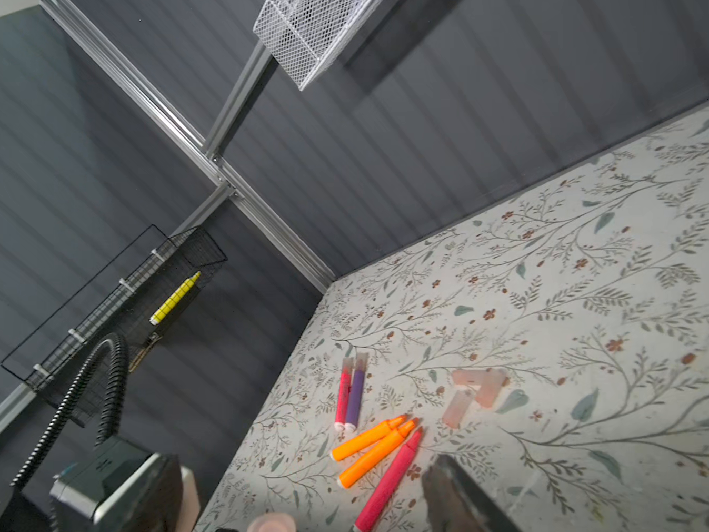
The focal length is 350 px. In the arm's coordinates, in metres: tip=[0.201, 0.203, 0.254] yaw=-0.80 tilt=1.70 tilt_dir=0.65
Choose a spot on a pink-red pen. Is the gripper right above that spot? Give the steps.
Pink-red pen: pixel (387, 478)
Going straight down, the gripper lands: below the picture
Offset right in the picture ≈ -0.094 m
Offset up in the picture ≈ 0.226 m
Picture right, in the arm's axes = (cos(yaw), sin(yaw)) = (cos(-0.80), sin(-0.80)) = (0.697, -0.717)
Picture up, in the arm's axes = (-sin(yaw), cos(yaw)) = (0.717, 0.697)
Move = offset right × picture right + offset up × picture up = -0.094 × (0.697, -0.717) + 0.226 × (0.717, 0.697) = (0.097, 0.225) m
New position = tip + move = (0.201, 0.203) + (0.097, 0.225) = (0.298, 0.428) m
Distance to move = √(0.097² + 0.225²) = 0.245 m
Lined up (within 0.02 m)? 0.245 ≥ 0.02, so no
